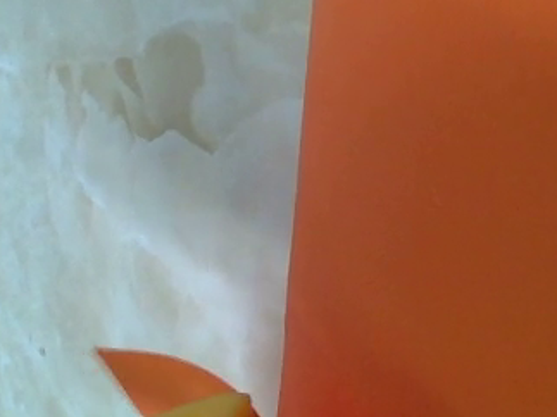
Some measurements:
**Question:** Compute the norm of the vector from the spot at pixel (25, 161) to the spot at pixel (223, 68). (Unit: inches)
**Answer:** About 4.5 in.

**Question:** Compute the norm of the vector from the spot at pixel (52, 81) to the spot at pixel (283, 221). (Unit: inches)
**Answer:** About 4.2 in.

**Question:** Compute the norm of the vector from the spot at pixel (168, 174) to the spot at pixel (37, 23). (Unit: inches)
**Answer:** About 3.1 in.

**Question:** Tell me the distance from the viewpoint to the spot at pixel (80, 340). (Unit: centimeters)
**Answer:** About 22.2 cm.

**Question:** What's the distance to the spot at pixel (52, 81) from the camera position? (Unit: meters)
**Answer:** About 0.209 m.

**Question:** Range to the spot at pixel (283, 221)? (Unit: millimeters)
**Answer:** About 138 mm.

